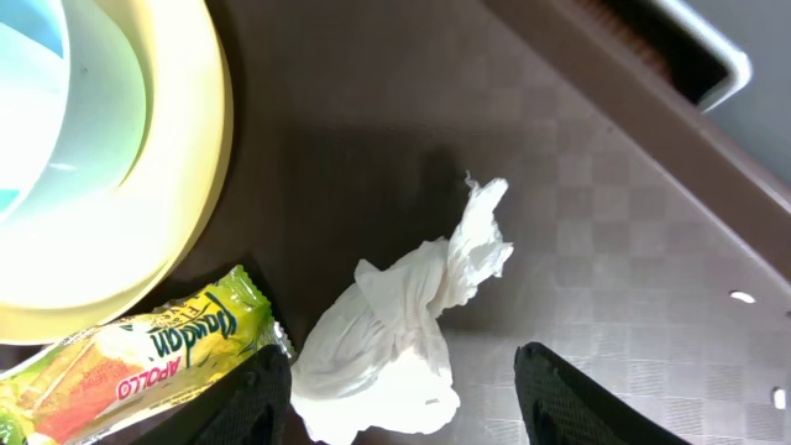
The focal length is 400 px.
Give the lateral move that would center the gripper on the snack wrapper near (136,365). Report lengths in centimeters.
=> Left: 11.3 centimeters
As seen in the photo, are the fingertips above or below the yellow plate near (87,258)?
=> Below
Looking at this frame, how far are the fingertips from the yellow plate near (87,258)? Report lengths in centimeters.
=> Approximately 15.6 centimeters
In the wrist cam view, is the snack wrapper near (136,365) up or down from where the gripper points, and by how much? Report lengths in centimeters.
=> Down: 5.9 centimeters
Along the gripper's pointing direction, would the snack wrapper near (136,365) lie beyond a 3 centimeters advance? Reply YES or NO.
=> YES
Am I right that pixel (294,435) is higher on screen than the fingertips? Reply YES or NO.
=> NO
